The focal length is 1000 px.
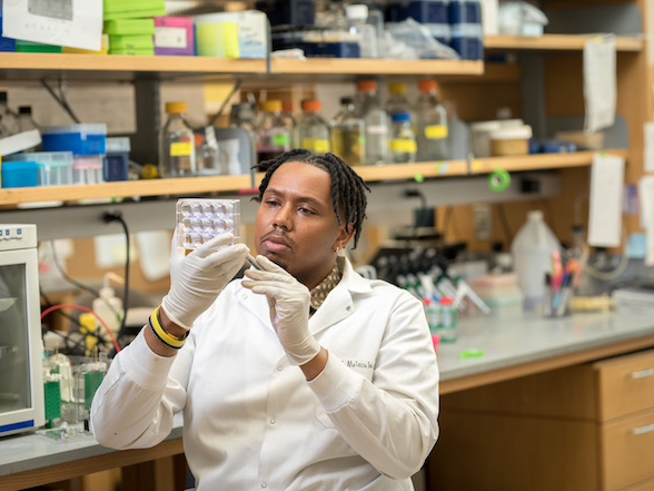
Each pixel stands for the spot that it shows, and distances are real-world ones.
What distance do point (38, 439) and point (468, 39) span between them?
191cm

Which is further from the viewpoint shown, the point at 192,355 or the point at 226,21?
the point at 226,21

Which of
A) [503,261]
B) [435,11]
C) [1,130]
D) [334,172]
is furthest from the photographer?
[503,261]

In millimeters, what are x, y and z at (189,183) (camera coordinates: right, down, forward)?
(-352, -159, 2568)

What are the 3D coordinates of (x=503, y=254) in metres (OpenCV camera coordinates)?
(0.67, 0.03, 3.83)

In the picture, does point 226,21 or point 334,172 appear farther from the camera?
point 226,21

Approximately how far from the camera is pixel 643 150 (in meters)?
3.82

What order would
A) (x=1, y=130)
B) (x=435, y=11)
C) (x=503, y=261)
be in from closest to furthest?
(x=1, y=130), (x=435, y=11), (x=503, y=261)

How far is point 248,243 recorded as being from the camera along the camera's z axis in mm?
3984

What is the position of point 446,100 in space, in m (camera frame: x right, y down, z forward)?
(0.48, -0.58, 4.01)

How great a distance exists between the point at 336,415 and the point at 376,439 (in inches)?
3.4

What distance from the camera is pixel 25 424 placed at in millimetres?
2095

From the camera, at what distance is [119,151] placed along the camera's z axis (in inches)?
98.6

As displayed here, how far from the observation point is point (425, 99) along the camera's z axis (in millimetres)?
3332

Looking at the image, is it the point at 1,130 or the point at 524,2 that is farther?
the point at 524,2

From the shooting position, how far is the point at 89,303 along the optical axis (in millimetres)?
3562

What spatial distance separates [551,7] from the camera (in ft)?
13.5

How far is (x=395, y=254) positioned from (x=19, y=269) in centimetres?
161

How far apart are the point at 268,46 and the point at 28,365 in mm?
1088

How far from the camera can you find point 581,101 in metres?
4.01

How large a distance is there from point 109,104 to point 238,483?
1.54m

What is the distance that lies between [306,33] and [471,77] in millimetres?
1229

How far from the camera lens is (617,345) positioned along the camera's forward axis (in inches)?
123
